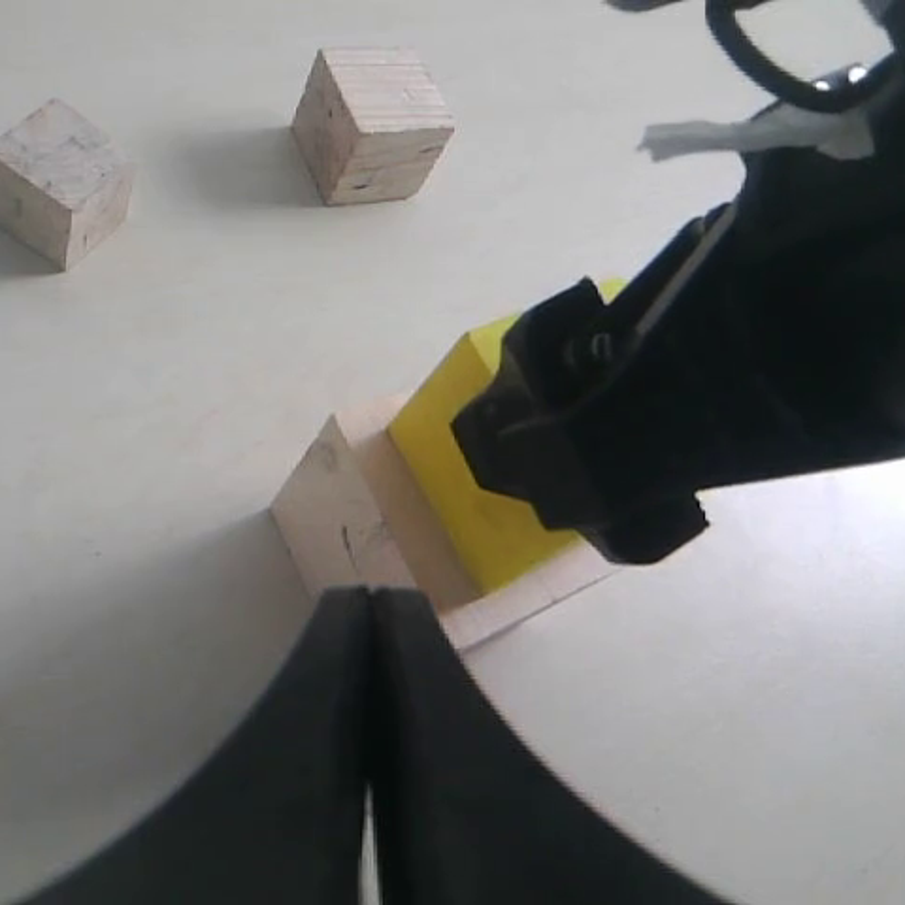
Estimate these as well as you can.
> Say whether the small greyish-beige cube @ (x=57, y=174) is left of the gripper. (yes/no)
yes
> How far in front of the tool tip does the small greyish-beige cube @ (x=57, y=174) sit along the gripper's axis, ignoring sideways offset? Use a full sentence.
Looking down the gripper's axis, the fingertips are behind the small greyish-beige cube @ (x=57, y=174) by 0.251 meters.
